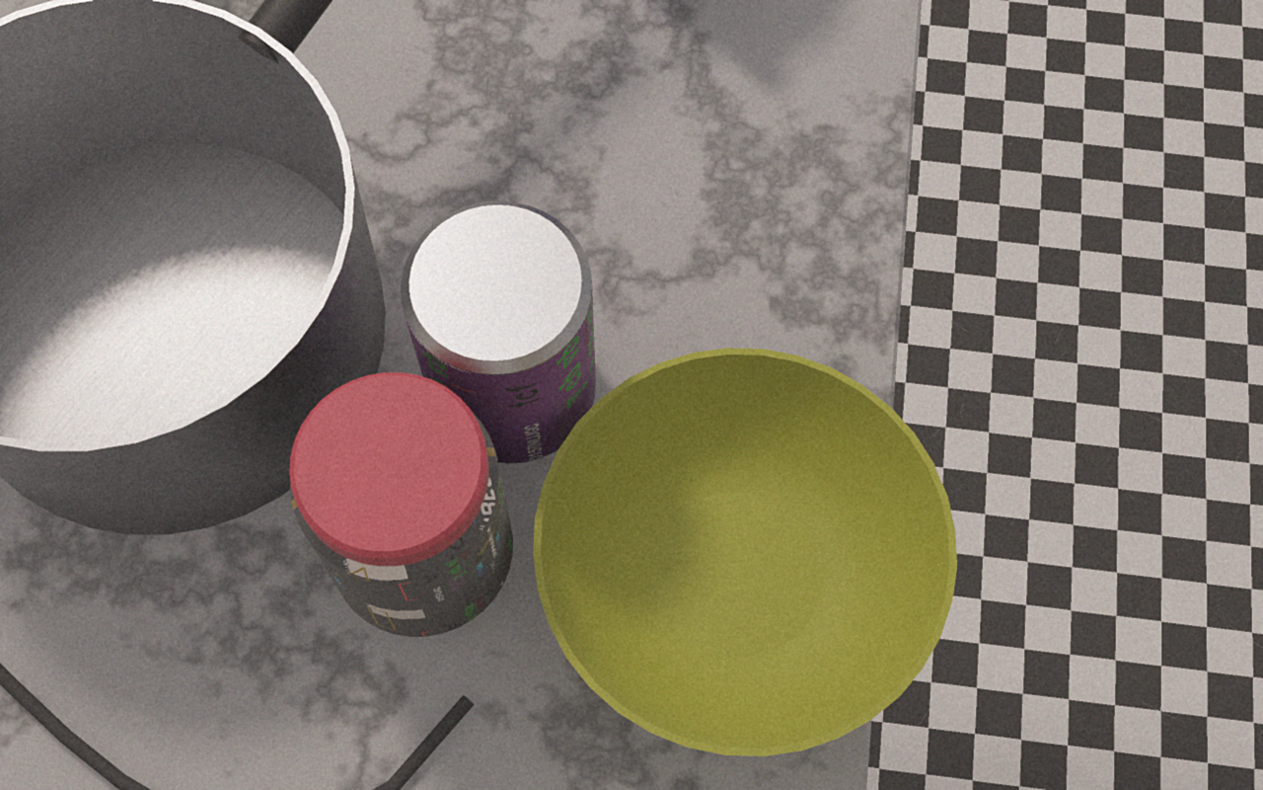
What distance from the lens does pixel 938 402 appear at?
63.97 inches

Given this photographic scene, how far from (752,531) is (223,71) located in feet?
0.993

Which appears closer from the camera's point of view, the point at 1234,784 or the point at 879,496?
the point at 879,496

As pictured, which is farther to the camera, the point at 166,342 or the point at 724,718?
the point at 166,342

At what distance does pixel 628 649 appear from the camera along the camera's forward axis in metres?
0.672

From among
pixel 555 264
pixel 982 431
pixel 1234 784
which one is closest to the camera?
pixel 555 264

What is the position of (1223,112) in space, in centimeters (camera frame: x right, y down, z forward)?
(63.3, -30.2, 175.1)

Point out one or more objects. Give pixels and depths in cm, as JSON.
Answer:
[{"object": "can", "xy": [505, 322], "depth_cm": 62.2}, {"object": "bowl", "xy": [745, 552], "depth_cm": 69.9}]

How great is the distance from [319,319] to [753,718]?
23.3 centimetres

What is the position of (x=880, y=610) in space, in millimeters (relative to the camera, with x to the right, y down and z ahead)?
(103, 89, 676)

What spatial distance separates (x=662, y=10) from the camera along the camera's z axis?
806 millimetres

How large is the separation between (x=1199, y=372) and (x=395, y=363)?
44.39 inches

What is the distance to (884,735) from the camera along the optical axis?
1503 millimetres

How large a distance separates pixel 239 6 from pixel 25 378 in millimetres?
214

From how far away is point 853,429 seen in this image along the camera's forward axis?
0.690 meters

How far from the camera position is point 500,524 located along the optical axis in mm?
639

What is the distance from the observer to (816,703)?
0.656 metres

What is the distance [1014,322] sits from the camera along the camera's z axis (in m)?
1.658
